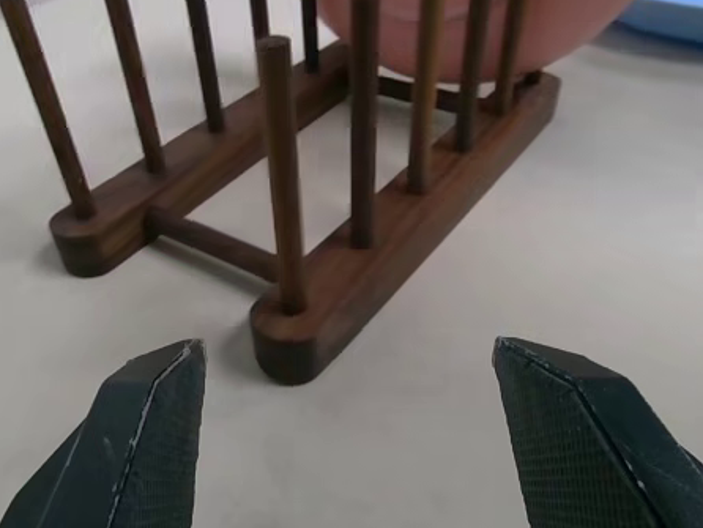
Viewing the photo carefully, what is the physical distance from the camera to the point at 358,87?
0.162m

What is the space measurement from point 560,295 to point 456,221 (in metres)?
0.044

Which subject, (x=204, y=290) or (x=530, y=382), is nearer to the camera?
(x=530, y=382)

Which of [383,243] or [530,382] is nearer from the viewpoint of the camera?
[530,382]

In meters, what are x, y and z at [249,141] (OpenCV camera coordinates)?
(-0.040, -0.049, 0.247)

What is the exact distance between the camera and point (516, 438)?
100mm

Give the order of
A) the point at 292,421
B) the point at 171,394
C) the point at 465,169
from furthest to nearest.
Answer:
1. the point at 465,169
2. the point at 292,421
3. the point at 171,394

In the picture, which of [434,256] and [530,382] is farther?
[434,256]

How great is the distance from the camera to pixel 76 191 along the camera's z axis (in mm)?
195

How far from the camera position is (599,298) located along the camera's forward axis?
197mm

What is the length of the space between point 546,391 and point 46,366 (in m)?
0.147

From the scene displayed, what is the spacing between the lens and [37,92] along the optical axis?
176 mm

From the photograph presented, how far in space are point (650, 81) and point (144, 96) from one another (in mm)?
227

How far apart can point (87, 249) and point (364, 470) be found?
11.6cm

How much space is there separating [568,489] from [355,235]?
115mm

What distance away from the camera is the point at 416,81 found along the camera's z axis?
193mm

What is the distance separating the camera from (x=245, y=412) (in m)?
0.163

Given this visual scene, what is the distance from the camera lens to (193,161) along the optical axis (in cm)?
22.9

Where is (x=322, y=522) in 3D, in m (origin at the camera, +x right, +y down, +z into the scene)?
(-0.007, 0.059, 0.138)

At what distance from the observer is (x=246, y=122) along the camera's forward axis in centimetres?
25.1

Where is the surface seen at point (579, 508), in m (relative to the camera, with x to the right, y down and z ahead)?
(0.027, 0.029, 0.075)

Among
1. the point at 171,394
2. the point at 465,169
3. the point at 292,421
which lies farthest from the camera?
the point at 465,169

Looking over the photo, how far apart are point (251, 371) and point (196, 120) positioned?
148mm
